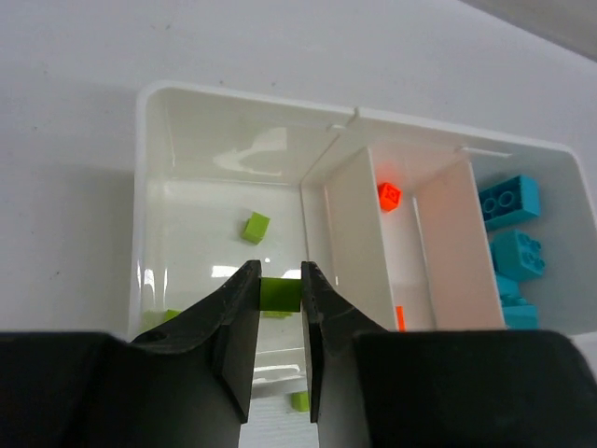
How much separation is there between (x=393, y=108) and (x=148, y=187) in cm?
26.6

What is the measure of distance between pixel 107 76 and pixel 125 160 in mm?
66

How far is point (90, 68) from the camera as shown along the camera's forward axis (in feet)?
0.828

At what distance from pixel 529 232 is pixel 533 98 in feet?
0.802

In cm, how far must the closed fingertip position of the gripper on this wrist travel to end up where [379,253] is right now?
9.0

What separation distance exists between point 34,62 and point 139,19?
0.082m

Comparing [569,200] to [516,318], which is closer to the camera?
[516,318]

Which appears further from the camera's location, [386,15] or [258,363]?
[386,15]

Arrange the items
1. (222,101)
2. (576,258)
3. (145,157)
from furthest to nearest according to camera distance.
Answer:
1. (576,258)
2. (222,101)
3. (145,157)

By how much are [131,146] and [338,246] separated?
16.1 centimetres

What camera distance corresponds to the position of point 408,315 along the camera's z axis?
0.289 m

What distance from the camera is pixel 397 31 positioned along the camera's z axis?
389 mm

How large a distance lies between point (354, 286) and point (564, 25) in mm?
542

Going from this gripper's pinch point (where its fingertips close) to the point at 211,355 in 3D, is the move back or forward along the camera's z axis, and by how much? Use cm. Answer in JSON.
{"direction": "back", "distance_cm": 8.4}

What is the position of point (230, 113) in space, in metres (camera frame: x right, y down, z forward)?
(-0.037, -0.062, 0.194)

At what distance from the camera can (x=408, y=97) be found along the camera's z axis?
0.365 meters

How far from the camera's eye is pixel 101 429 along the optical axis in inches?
1.41

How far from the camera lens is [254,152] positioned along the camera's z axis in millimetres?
233

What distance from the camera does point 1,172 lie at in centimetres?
21.5

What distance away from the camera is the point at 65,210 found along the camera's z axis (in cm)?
22.2

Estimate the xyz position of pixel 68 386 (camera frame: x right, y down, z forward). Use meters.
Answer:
(-0.020, 0.014, 0.031)

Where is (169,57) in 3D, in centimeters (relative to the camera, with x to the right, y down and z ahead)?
(-10.1, -13.2, 27.8)

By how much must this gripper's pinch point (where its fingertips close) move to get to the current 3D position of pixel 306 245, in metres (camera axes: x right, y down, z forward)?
(0.010, -0.004, 0.124)

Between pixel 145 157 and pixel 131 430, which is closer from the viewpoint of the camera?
pixel 131 430

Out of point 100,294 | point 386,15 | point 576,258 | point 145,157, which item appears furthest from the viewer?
point 386,15

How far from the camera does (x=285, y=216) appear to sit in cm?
27.5

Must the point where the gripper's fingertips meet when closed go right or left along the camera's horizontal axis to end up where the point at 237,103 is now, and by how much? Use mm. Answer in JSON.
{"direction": "left", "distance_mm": 27}
